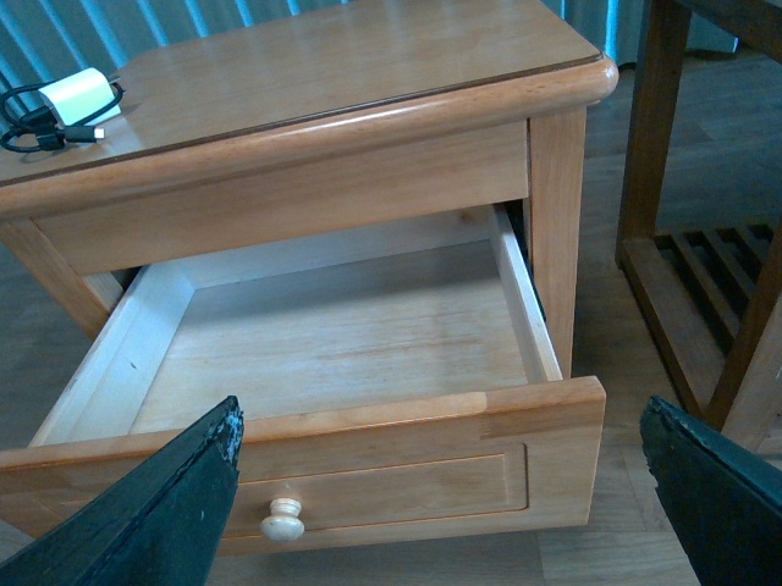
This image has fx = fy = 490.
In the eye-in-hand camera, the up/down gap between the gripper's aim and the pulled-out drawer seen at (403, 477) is 149 millimetres down.
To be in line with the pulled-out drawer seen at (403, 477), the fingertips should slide 2 millimetres left.
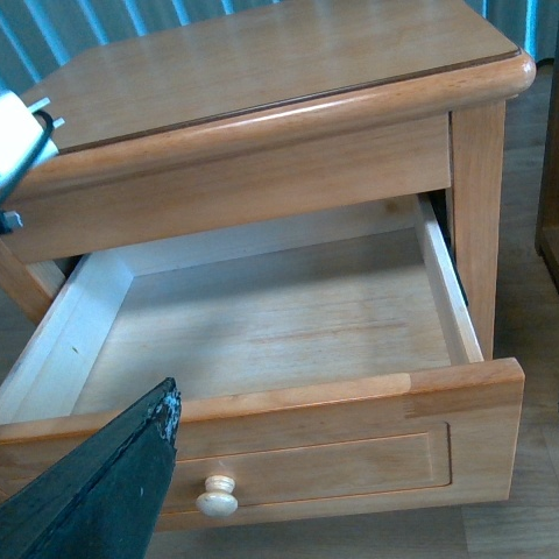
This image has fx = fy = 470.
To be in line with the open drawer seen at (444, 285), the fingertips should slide 78 millimetres right.
